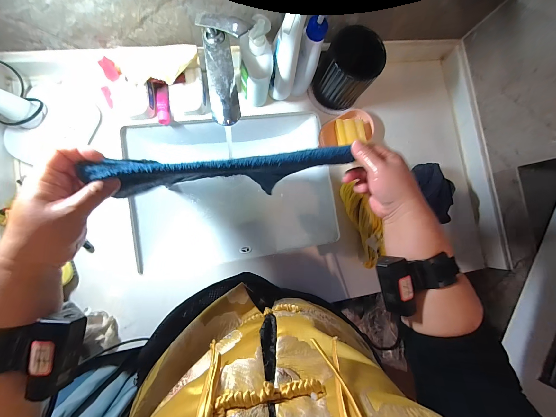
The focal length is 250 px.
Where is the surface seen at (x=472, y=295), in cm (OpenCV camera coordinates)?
(23.0, 10.4, 29.1)

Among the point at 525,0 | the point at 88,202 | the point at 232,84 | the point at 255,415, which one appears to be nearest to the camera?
the point at 255,415

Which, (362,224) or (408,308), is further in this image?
(362,224)

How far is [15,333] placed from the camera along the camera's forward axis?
214 mm

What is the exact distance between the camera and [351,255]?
1.908 feet

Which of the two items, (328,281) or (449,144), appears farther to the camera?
(449,144)

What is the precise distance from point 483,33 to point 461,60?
0.060 meters

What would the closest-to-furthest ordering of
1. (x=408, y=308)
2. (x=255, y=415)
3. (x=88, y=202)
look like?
(x=255, y=415), (x=88, y=202), (x=408, y=308)

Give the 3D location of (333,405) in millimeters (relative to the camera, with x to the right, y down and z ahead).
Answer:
(40, 142, 177)

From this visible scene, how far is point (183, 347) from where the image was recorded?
12.11 inches

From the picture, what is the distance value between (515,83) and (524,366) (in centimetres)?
56.9

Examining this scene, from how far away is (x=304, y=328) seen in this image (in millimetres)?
278

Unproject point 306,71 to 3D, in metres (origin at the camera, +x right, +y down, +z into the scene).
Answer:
(0.057, -0.278, 0.498)

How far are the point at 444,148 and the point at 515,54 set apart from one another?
0.220 meters

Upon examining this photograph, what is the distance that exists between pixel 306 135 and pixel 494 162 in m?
0.458

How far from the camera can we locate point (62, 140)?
0.488 m

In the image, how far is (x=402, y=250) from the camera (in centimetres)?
31.6

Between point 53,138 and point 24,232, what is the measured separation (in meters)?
0.375

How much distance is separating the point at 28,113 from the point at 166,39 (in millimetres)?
291

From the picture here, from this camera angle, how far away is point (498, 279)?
61.0cm

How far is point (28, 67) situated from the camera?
483mm

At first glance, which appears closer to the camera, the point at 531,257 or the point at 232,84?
the point at 232,84

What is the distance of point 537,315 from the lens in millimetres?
476
